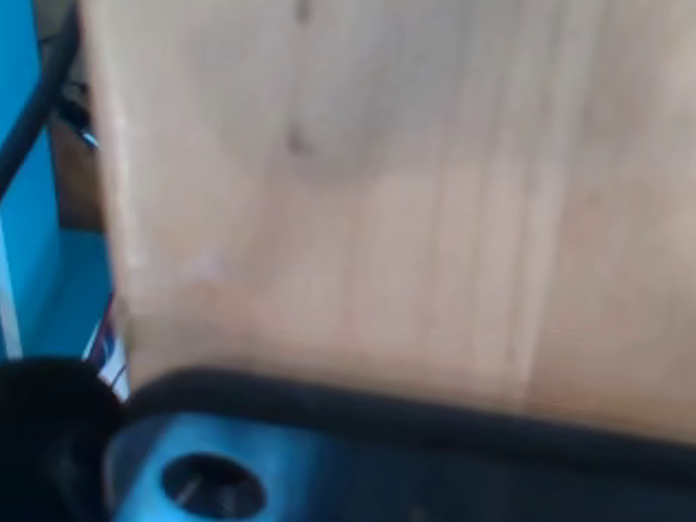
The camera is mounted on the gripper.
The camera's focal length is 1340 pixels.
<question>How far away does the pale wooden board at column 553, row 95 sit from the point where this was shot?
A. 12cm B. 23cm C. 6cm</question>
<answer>A. 12cm</answer>
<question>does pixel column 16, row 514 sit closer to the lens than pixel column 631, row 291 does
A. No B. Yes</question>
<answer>A. No</answer>
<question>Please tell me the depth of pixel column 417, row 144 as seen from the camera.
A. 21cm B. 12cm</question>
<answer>B. 12cm</answer>
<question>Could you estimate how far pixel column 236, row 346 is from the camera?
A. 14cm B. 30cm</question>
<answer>A. 14cm</answer>
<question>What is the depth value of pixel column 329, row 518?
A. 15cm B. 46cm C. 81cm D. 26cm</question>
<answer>A. 15cm</answer>
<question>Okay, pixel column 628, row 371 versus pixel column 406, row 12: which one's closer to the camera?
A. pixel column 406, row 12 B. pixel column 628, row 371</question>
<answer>A. pixel column 406, row 12</answer>
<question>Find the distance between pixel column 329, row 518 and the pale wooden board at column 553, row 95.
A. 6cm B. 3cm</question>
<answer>A. 6cm</answer>
